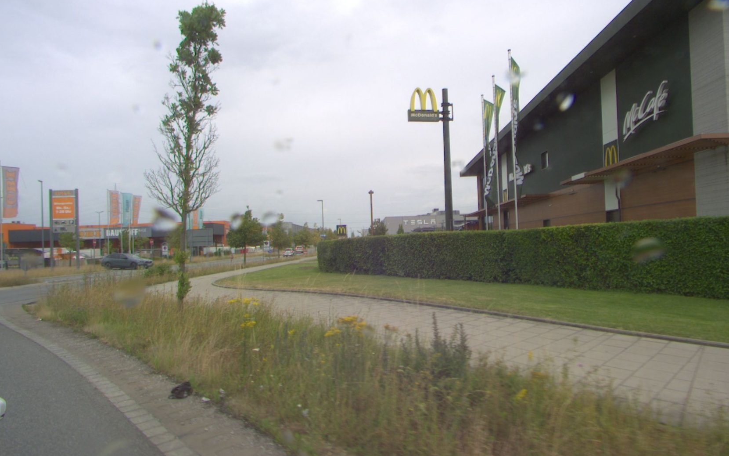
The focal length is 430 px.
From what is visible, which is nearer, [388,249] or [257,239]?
[388,249]

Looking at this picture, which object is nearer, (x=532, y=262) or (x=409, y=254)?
(x=532, y=262)

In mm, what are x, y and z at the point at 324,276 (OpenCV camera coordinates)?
(-1651, 1952, 18119)

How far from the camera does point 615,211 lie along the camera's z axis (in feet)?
65.7

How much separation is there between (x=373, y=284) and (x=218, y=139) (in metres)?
6.92

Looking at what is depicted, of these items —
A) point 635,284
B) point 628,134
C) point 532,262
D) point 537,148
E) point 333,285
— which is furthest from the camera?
point 537,148

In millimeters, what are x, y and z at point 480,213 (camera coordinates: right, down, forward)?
(12447, -1520, 45458)

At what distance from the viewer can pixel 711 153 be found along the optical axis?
537 inches

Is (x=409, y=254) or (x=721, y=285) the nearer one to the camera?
(x=721, y=285)

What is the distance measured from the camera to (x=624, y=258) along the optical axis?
998cm

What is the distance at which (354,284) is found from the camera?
13299 mm

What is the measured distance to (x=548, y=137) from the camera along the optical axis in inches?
1091

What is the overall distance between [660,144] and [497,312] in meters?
13.1

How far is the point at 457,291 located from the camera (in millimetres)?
11228

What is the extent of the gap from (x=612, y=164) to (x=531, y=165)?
1108 centimetres

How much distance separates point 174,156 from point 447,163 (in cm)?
4908

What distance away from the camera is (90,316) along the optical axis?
8.75 metres

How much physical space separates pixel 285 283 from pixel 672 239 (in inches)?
449

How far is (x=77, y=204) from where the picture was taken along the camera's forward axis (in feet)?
134

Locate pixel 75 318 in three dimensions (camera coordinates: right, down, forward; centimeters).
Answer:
(-593, 179, 919)

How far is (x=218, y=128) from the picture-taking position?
837 centimetres

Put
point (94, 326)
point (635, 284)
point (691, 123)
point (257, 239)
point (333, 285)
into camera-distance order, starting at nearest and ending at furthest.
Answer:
point (94, 326)
point (635, 284)
point (333, 285)
point (691, 123)
point (257, 239)

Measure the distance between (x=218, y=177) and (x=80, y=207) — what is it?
39.5 meters
